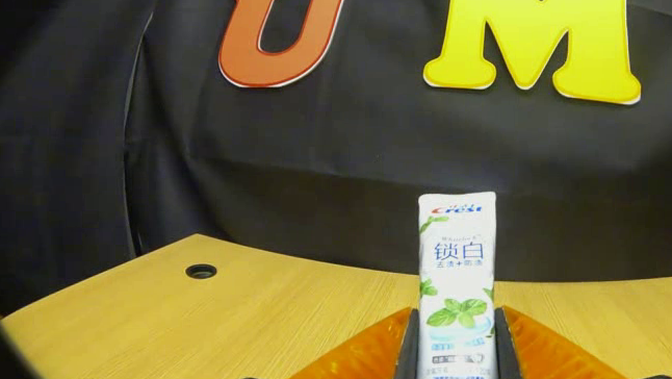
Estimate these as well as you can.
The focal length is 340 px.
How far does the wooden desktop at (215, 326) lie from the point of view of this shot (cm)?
33.8 centimeters
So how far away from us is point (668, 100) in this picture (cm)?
27.9 centimeters
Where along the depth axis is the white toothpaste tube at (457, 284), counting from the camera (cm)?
11.7 centimeters
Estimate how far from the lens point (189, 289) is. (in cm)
41.2 centimeters
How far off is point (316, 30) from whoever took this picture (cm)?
50.4 centimeters
